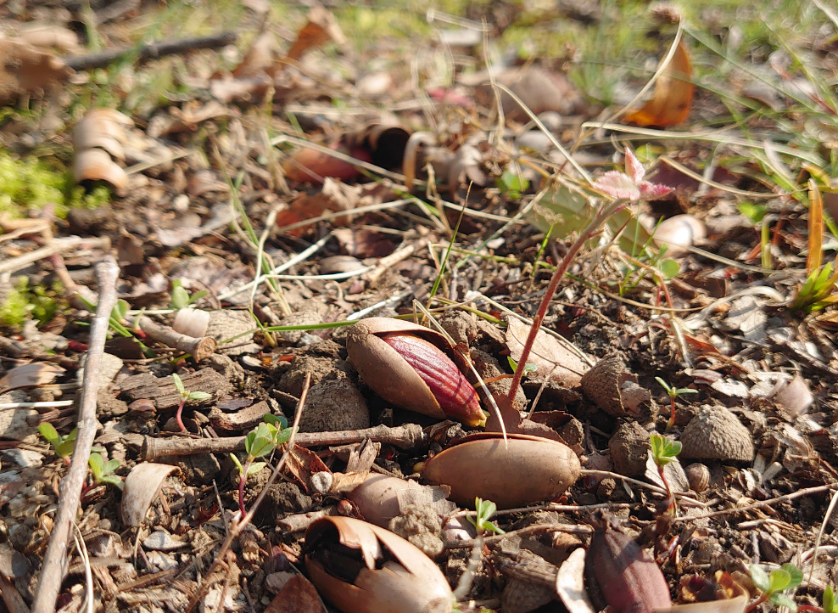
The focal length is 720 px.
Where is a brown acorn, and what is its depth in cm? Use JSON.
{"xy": [412, 368], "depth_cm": 12.1}
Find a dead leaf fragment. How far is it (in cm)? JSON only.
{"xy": [668, 94], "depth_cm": 20.8}
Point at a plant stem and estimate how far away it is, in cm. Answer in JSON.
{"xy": [555, 284], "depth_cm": 10.7}
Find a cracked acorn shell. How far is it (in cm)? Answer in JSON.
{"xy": [504, 469], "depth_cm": 11.1}
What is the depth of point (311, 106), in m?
0.23
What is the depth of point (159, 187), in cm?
19.0
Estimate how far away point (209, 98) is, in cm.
22.2
